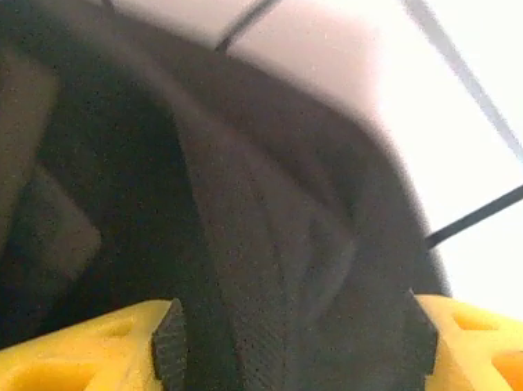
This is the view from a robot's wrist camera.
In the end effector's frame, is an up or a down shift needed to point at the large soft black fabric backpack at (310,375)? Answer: Down
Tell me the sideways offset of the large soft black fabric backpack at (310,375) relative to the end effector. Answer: Right: 7 millimetres
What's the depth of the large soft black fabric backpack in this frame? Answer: ~175 millimetres
